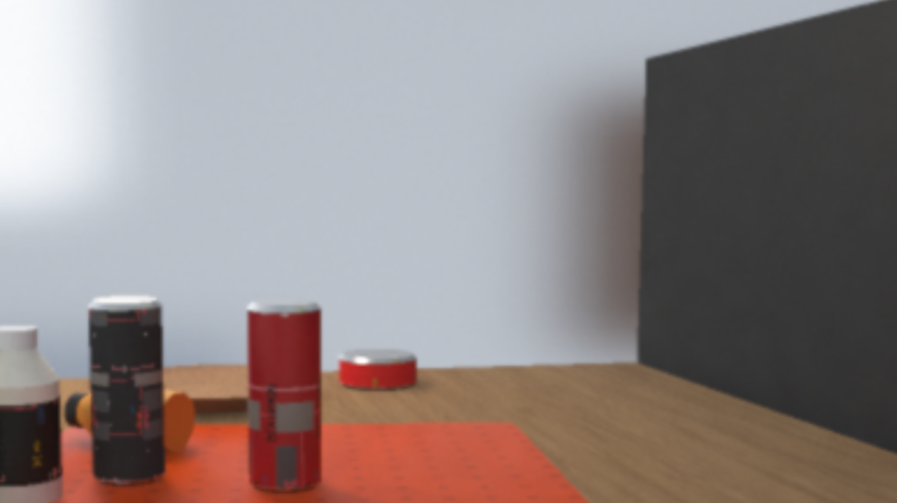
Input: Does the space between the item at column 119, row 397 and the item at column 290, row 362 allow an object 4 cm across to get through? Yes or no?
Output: Yes
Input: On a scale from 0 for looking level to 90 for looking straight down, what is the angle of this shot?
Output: 3 deg
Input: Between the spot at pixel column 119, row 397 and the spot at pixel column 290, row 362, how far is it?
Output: 13 cm
